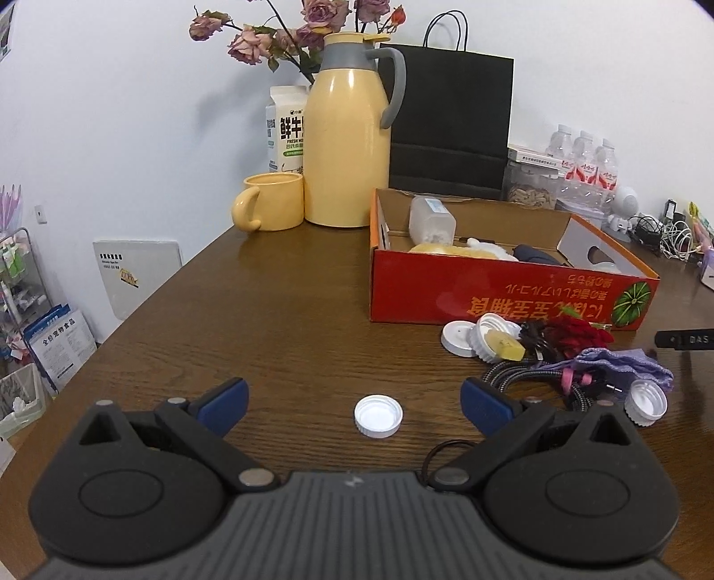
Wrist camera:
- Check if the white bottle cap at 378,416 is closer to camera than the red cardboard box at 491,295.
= yes
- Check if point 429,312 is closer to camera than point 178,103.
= yes
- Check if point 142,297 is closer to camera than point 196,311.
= no
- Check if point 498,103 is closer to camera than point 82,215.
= yes
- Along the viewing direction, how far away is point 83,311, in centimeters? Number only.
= 110.9
